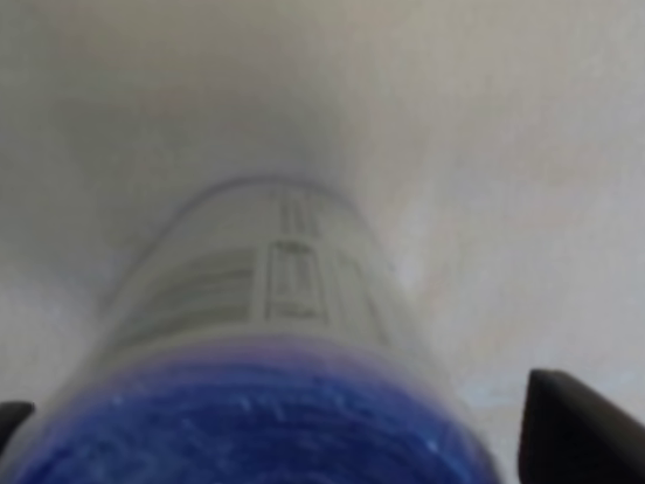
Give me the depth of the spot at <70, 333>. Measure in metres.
0.189 m.

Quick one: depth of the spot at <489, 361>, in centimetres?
It's 20.0 cm away.

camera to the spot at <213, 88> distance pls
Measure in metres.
Approximately 0.177 m.

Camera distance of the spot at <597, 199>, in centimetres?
19.1 cm, roughly.

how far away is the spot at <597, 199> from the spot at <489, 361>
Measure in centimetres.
About 5.3 cm.

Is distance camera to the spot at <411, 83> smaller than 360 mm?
yes

